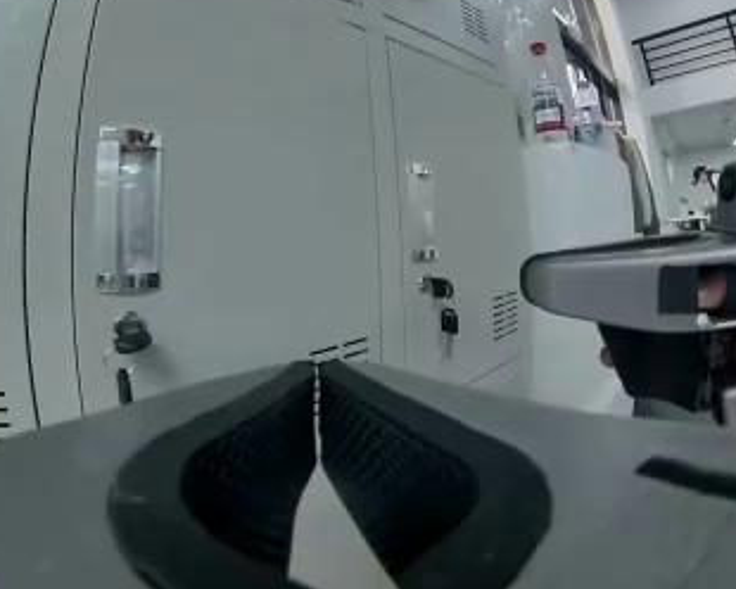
**Question:** Am I right that the lockers at <217, 181> is closer to the camera than the surface at <544, 176>, or not?
[A] Yes [B] No
**Answer:** [A]

**Question:** Check whether the distance from the camera to the surface at <604, 393> is below 30cm.
[A] Yes [B] No
**Answer:** [B]

**Question:** Need depth of the surface at <219, 217> from the camera.
[A] 14cm [B] 5cm [C] 25cm [D] 8cm
**Answer:** [C]

**Question:** Checking: how far is the lockers at <217, 181> from the surface at <288, 214>?
[A] 7cm [B] 12cm [C] 22cm [D] 4cm
**Answer:** [A]

**Question:** Find the real distance, not the image one, between the surface at <117, 105> and the surface at <219, 217>.
[A] 11cm [B] 4cm [C] 3cm [D] 7cm
**Answer:** [A]

**Question:** How far away from the viewer does the surface at <440, 15> sit?
[A] 72cm [B] 39cm
**Answer:** [B]

